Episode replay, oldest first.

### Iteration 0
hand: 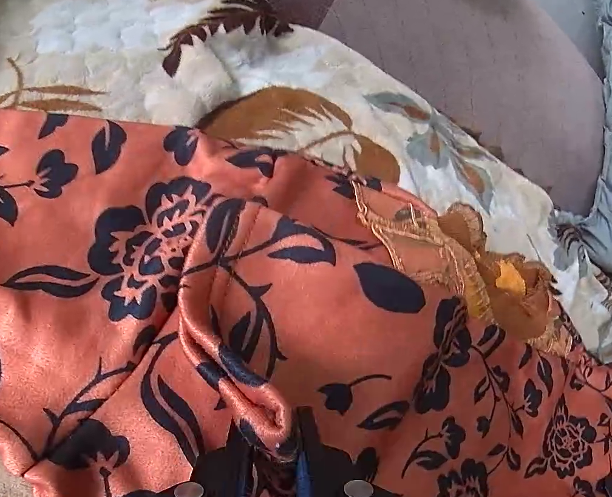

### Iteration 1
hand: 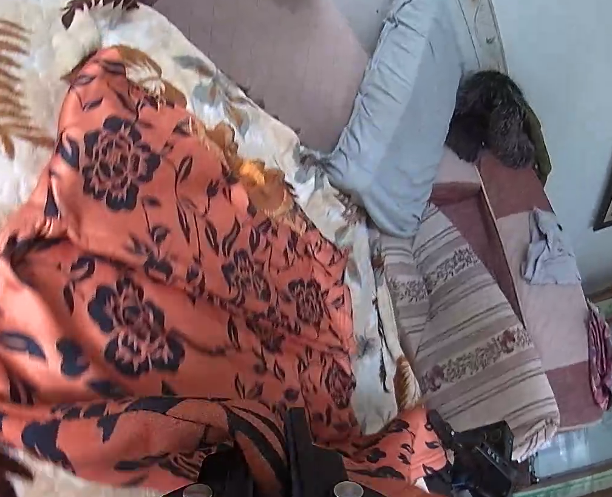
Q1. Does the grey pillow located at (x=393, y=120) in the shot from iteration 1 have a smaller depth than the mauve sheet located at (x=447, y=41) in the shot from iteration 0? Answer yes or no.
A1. No

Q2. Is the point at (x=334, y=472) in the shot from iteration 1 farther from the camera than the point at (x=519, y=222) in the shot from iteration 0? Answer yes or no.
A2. No

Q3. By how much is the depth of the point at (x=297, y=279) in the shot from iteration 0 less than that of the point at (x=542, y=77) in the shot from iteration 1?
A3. 79.6 centimetres

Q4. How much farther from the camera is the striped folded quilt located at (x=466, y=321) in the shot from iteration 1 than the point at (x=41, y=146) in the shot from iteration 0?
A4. 71.7 centimetres

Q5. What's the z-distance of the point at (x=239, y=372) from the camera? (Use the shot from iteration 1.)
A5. 29.1 centimetres

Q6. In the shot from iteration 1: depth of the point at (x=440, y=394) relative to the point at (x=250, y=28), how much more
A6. 29.0 centimetres

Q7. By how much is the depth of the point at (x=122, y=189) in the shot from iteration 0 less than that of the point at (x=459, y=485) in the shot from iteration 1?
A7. 20.5 centimetres

